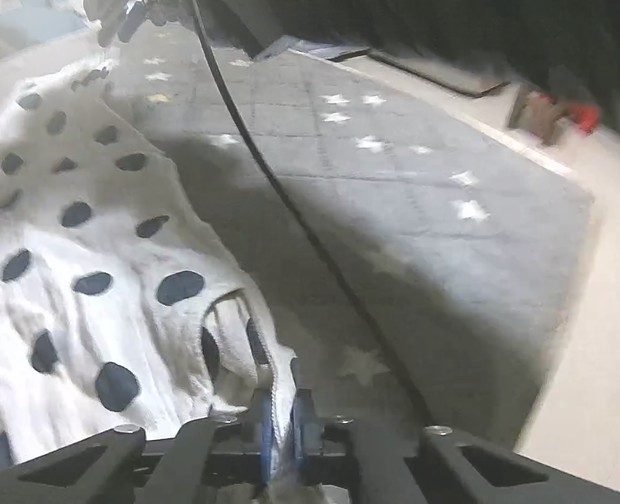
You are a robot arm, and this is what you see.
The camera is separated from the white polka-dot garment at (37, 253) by twenty-one centimetres.
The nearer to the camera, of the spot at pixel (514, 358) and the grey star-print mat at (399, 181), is the spot at pixel (514, 358).
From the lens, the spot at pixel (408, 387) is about nineteen centimetres away.
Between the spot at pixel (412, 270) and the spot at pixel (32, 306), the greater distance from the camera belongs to the spot at pixel (412, 270).
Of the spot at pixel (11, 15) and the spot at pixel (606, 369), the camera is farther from the spot at pixel (11, 15).
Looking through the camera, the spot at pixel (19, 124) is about thirty centimetres away.
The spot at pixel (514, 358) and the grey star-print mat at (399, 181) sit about fifteen centimetres from each other.
